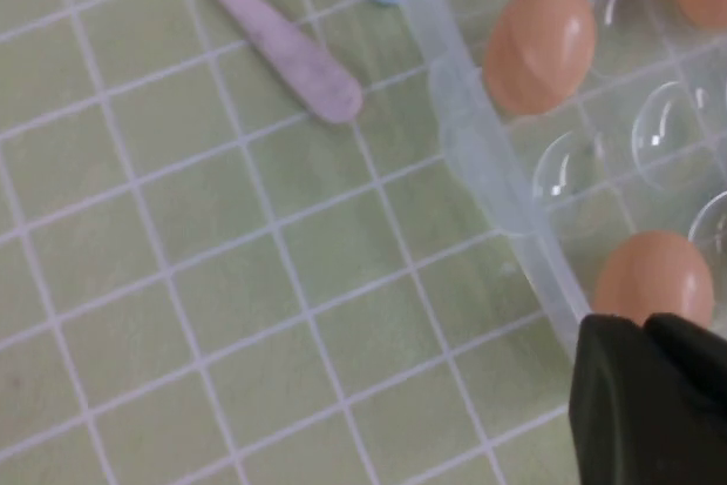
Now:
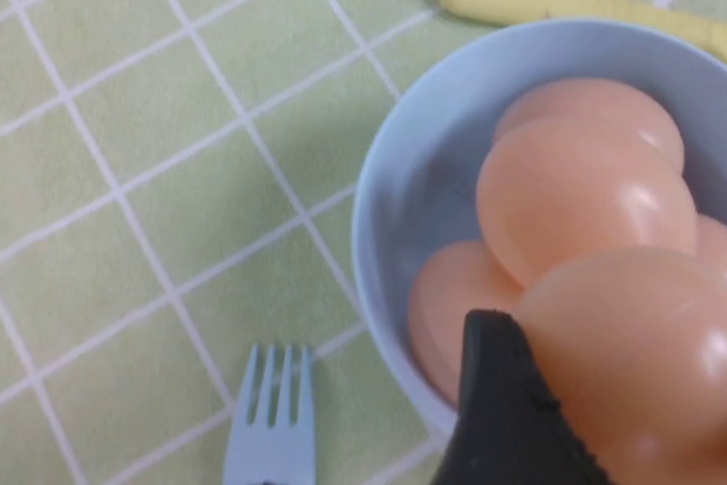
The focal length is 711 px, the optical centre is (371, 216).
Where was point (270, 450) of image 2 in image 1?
out of view
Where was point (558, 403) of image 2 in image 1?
on the gripper
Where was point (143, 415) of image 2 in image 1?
out of view
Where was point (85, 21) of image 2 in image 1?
out of view
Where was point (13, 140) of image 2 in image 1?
out of view
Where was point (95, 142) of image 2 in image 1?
out of view
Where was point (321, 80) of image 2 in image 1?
out of view
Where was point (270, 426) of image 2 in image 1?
out of view
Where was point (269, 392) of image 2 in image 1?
out of view
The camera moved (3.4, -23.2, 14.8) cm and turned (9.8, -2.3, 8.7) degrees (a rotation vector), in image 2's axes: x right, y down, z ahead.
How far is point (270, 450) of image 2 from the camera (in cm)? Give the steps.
Same point in image 1: out of view, so can't triangulate
Depth: about 21.1 cm
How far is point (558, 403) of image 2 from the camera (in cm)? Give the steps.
Same point in image 1: it moves with the camera, so can't triangulate
Depth: about 8.4 cm
